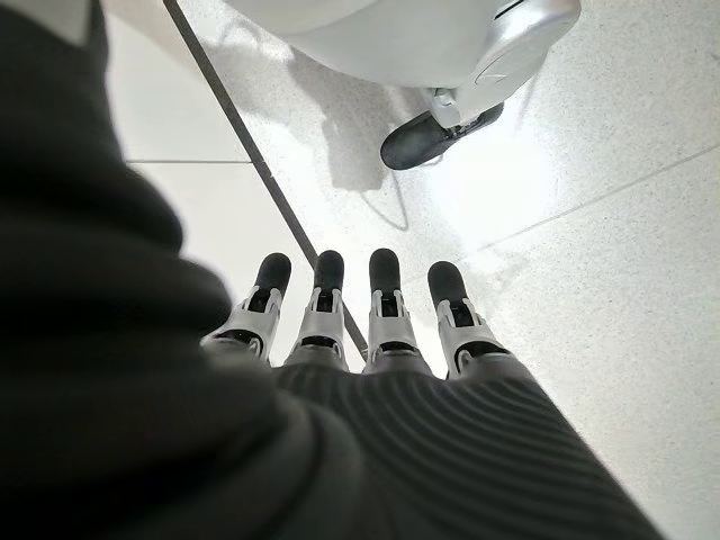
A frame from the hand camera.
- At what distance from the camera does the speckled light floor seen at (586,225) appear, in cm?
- about 46.8 cm
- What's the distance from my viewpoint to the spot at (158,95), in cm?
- about 39.6 cm
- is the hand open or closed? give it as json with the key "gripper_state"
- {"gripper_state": "open"}
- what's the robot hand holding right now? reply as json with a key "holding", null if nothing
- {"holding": null}
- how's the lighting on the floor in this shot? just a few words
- very bright, with washed-out glare
